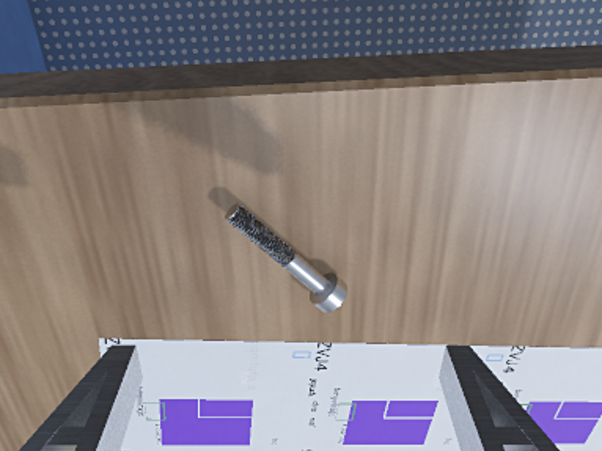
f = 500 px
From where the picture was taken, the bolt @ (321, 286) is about 0.152 m away.
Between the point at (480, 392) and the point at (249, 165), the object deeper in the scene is the point at (249, 165).
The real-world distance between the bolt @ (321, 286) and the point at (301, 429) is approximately 0.077 m.
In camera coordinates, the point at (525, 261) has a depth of 0.164 m.
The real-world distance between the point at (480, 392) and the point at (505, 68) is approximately 0.087 m.
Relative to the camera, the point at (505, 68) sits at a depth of 0.136 m.
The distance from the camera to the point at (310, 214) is 0.148 m.
